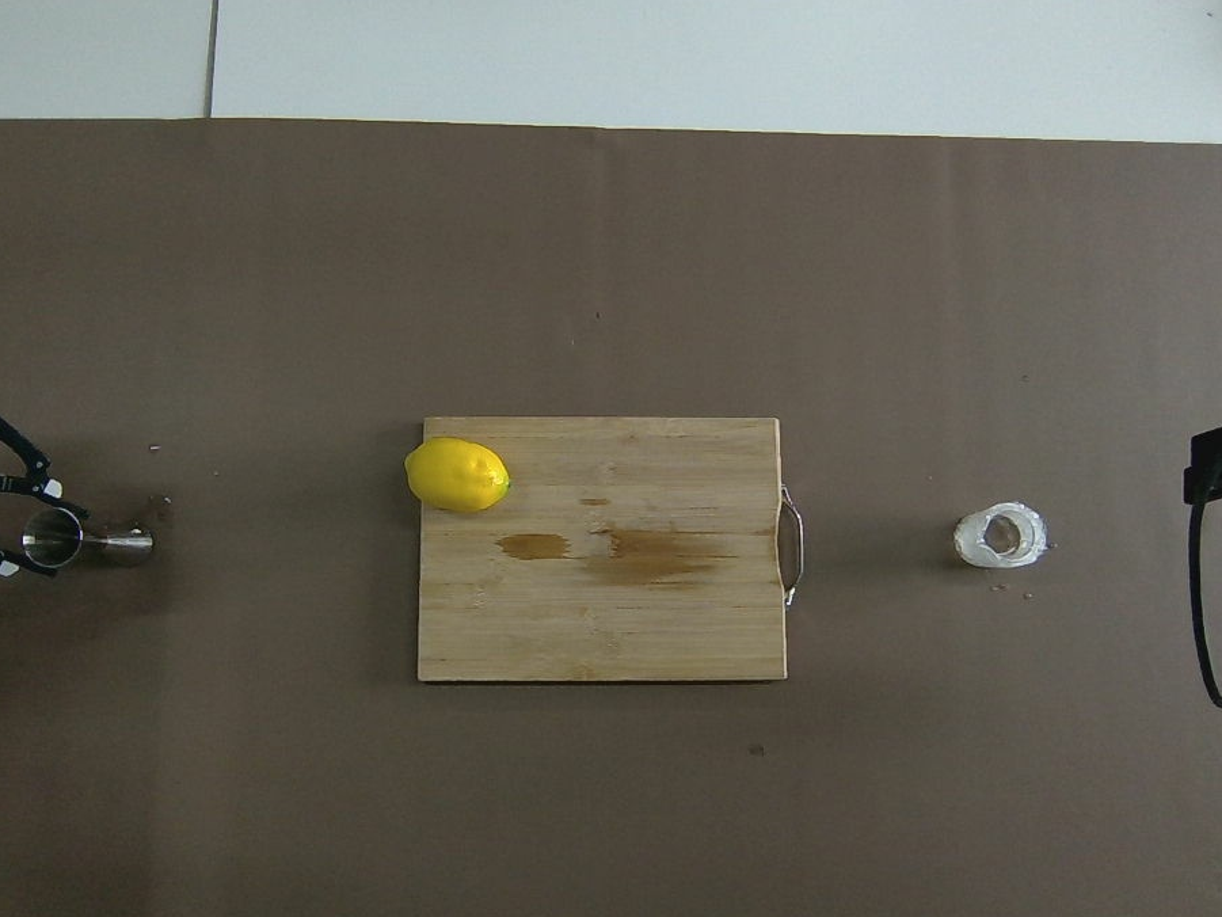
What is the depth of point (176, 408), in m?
0.885
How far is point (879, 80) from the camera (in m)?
0.945
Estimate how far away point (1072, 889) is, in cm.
83.5
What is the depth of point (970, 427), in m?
0.891
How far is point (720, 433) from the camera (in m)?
0.873
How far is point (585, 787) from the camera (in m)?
0.844
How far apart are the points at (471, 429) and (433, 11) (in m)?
0.444
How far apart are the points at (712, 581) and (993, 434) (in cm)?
30.9
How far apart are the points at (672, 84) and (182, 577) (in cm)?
67.7
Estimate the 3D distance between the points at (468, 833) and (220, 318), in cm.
53.8
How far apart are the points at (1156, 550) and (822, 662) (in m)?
0.339
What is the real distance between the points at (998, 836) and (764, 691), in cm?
24.8
